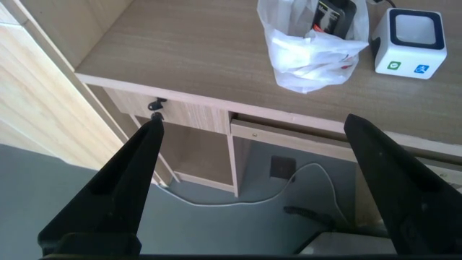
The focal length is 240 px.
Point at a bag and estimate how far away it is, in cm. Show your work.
Pixel: (310, 43)
Opposite edges: (268, 46), (366, 46)
Size in the image = 366 - 268 = 98 px
Real size ~ 16.3 cm
Depth = focal length * real size / size in the image = 240 * 16.3 / 98 = 39.9 cm
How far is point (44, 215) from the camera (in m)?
1.122
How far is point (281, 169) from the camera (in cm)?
111.8
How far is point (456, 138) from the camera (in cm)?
37.8
